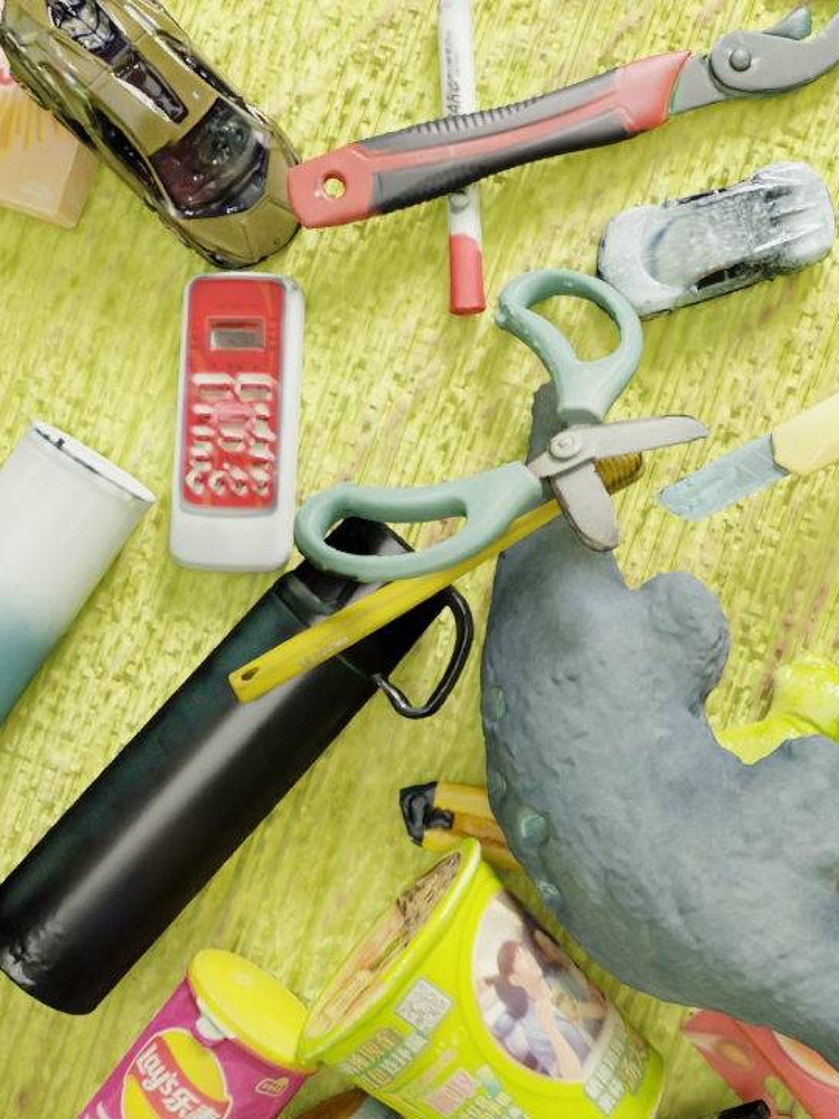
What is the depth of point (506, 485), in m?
0.58
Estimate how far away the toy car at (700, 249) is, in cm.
61.9
